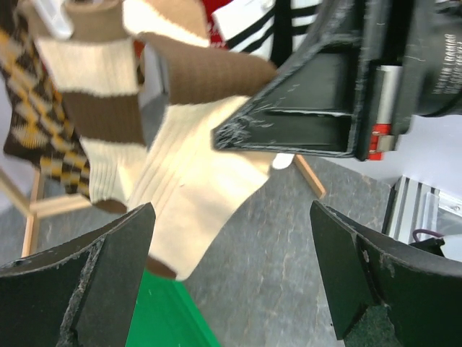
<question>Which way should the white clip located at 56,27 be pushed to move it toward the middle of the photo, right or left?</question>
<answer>Right.</answer>
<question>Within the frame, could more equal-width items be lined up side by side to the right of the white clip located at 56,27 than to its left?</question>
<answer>Yes.</answer>
